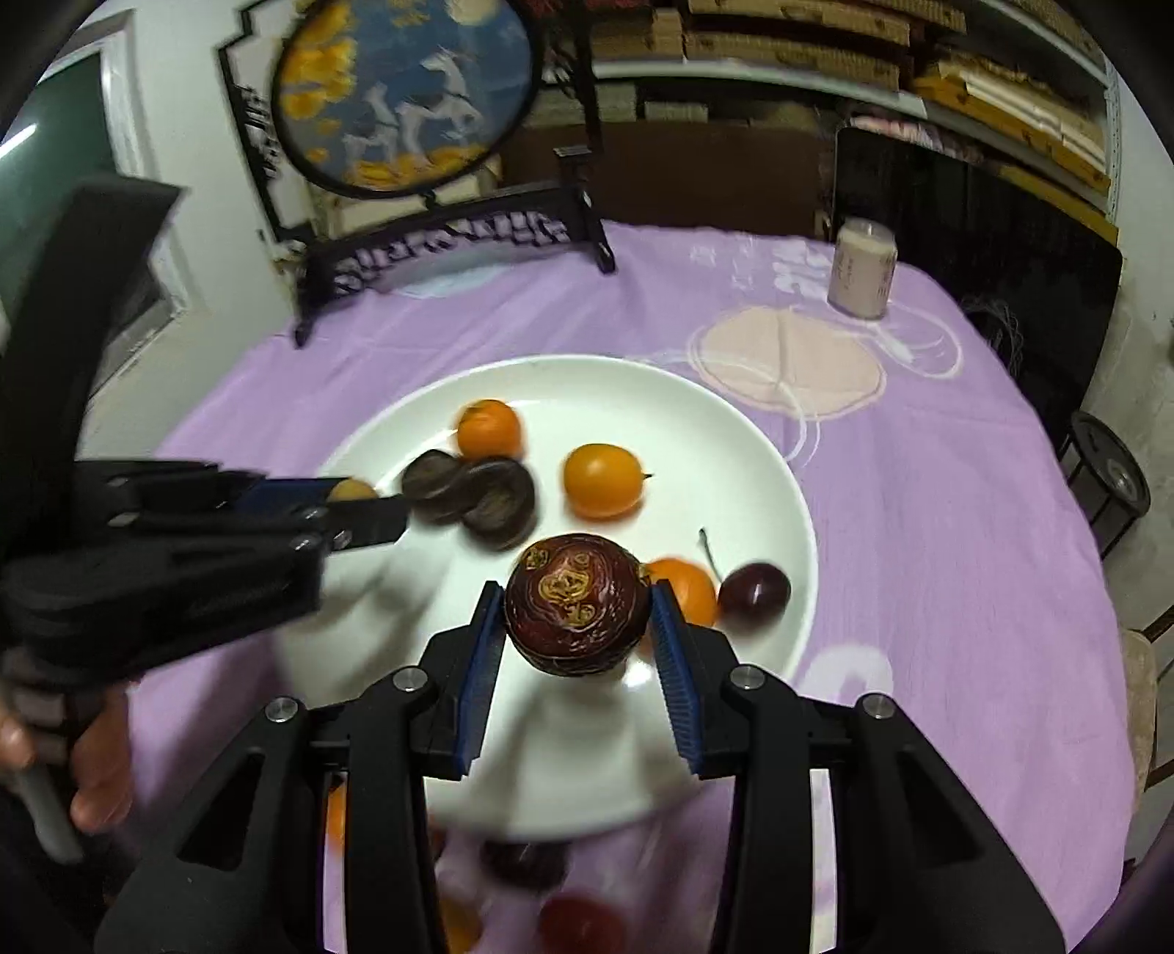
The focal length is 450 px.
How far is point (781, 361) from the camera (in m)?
0.313
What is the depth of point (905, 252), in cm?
180.3
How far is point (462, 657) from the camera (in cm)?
8.2
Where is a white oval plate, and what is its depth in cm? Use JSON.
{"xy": [577, 756], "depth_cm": 14.9}
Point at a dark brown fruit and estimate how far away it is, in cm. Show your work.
Position in the image: (577, 591)
Edge pixels: (505, 604), (649, 604)
Size in the image = 649 - 505 = 144 px
Actual size ≈ 3.6 cm
Distance from the camera = focal length · actual size / size in the image = 450 · 3.6 / 144 = 11.2 cm
